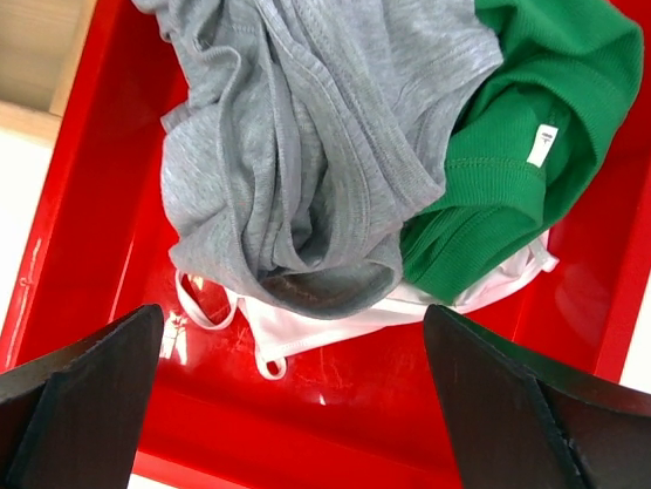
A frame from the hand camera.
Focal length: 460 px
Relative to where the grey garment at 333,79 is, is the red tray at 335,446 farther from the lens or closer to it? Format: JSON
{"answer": "farther"}
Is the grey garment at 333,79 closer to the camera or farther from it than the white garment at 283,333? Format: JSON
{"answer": "closer"}
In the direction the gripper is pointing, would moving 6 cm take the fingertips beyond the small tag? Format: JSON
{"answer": false}
